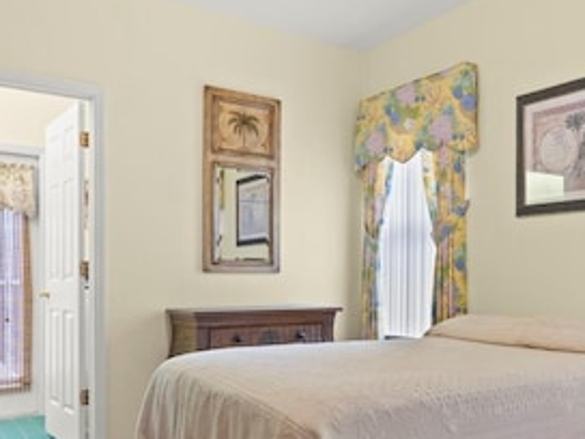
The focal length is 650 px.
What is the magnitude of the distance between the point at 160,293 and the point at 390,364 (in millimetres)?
2031

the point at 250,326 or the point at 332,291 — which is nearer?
the point at 250,326

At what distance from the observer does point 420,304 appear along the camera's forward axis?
4.09 meters

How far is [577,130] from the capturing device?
10.0 feet

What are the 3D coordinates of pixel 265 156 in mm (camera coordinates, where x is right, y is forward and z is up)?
(-146, 4326, 398)

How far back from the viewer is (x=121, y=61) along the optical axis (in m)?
3.93

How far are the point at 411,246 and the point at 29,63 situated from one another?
2.39m

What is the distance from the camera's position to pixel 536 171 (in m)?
3.27

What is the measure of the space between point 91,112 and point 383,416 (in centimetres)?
284

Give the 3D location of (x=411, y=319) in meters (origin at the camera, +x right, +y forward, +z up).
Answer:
(0.80, 4.15, -0.66)

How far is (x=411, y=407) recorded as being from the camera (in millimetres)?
1648

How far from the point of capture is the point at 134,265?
152 inches

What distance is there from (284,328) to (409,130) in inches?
58.6

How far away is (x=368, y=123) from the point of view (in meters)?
4.54

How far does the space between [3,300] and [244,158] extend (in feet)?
7.40

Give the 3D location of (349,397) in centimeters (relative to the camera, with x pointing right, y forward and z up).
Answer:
(15, 165, -47)

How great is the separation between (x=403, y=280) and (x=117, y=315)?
1.77 metres

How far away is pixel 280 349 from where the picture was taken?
2.67 metres

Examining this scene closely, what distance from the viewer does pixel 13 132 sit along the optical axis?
5.16 m

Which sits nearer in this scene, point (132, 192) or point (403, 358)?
point (403, 358)

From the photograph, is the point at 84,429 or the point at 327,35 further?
the point at 327,35

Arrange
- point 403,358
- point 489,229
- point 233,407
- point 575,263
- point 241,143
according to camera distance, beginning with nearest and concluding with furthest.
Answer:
point 233,407
point 403,358
point 575,263
point 489,229
point 241,143

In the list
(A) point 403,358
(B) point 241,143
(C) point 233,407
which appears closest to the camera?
(C) point 233,407
